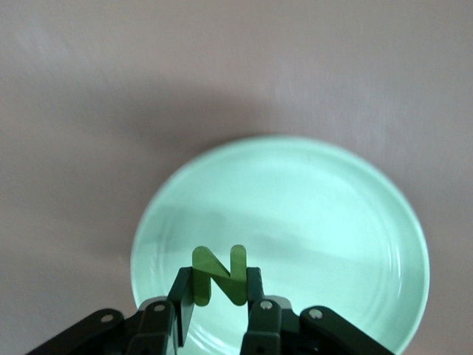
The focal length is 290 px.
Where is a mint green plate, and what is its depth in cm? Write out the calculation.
Pixel: (330, 232)
Edges: (147, 207), (428, 260)
Size in the image = sqrt((428 - 147)^2 + (260 - 207)^2) = 286 px
Physical size: about 18.7 cm
Depth = focal length * physical size / size in the image = 290 * 18.7 / 286 = 19.0 cm
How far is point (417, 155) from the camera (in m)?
0.190
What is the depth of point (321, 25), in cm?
17.8
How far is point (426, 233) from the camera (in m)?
0.201
